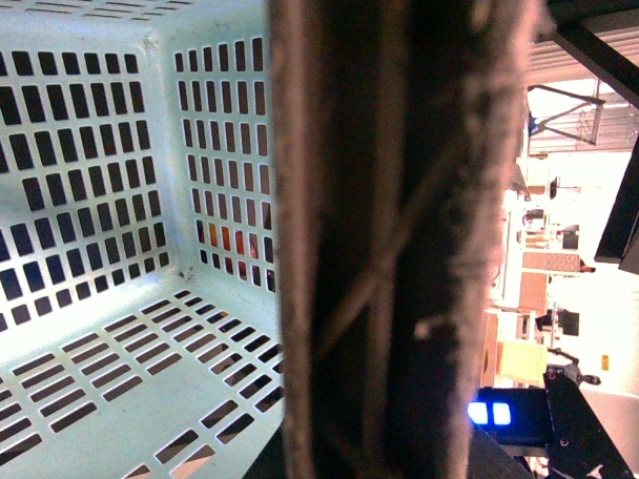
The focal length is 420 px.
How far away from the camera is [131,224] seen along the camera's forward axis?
0.320 meters

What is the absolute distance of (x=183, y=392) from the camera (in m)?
0.256

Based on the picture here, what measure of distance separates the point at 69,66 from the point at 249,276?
0.178 metres

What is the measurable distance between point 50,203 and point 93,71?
89mm

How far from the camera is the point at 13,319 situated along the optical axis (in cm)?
27.1

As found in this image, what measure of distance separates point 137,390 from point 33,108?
0.181 meters

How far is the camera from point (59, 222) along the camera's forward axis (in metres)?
0.278

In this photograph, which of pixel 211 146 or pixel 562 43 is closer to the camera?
pixel 211 146

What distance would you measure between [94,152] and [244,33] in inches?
5.11

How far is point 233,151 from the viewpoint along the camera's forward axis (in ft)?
0.948

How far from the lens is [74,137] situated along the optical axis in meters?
0.271

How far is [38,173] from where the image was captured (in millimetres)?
261

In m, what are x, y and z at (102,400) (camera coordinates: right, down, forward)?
(-0.131, 0.098, 0.250)

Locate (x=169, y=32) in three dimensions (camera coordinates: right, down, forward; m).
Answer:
(-0.100, -0.139, 0.281)

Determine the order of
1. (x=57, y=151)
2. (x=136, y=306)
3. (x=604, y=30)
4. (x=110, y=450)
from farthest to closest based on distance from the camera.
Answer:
(x=604, y=30) → (x=136, y=306) → (x=57, y=151) → (x=110, y=450)

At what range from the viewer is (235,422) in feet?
0.777

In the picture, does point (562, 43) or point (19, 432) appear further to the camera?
point (562, 43)

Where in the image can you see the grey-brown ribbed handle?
(407, 201)
